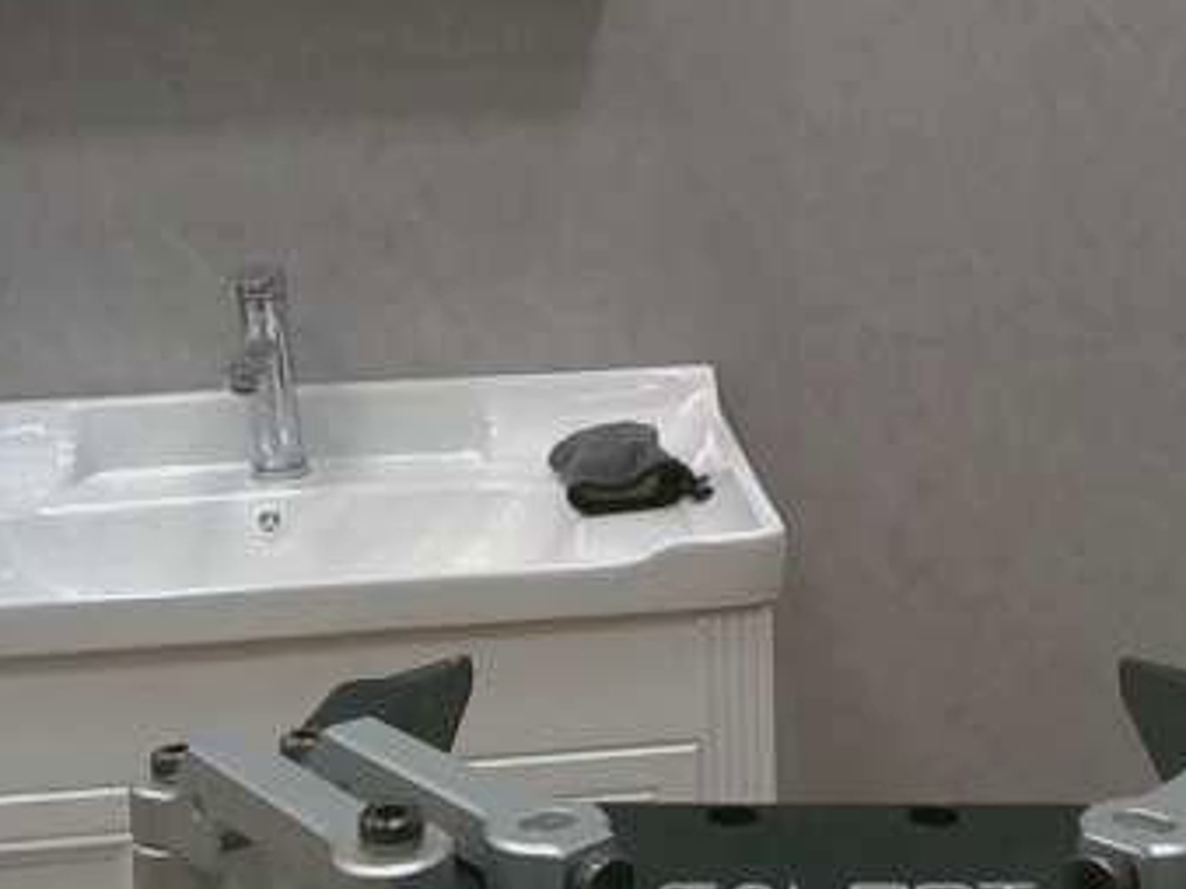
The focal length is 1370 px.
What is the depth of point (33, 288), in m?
1.255
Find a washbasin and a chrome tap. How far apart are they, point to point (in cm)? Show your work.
Washbasin: at (75, 526), depth ≈ 117.4 cm
Chrome tap: at (264, 376), depth ≈ 121.5 cm
Difference in the image plane ≈ 19.8 cm
Depth difference = 121.5 − 117.4 = 4.1 cm
Total distance = √(difference in the image plane² + depth difference²) = √(19.8² + 4.1²) = 20.2 cm
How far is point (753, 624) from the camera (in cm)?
90.5
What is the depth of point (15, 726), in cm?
86.2
